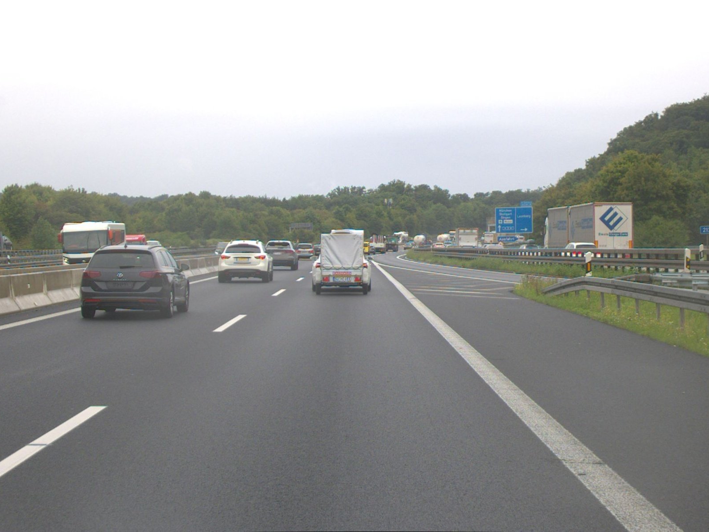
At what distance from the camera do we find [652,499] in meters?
9.05

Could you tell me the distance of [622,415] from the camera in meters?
13.6

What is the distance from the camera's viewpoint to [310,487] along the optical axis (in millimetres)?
9488

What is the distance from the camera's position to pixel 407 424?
12.8m

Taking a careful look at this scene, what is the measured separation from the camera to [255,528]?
8.18 metres

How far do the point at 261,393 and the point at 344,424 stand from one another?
254 cm

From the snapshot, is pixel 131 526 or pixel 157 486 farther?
pixel 157 486

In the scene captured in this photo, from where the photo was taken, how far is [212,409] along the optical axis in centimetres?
1390

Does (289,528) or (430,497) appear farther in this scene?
(430,497)

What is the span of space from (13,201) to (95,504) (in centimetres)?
6077

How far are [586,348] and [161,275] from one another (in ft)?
32.4

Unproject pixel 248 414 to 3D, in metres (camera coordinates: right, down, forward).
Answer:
(-0.95, 1.31, 13.54)

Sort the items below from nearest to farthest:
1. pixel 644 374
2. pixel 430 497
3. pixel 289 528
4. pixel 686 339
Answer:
pixel 289 528 < pixel 430 497 < pixel 644 374 < pixel 686 339

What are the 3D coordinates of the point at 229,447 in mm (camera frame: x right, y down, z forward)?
(-931, 1343, 11341)

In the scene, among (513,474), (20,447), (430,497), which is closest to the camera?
(430,497)

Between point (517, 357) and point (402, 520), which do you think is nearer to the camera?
point (402, 520)

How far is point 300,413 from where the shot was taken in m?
13.6

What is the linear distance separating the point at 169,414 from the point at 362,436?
2192 millimetres

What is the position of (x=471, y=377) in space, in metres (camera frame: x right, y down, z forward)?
(1.33, 1.26, 17.26)

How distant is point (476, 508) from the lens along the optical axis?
889cm

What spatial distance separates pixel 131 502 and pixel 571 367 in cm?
1047

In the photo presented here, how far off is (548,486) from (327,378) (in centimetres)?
749

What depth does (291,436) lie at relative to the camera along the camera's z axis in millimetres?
12081
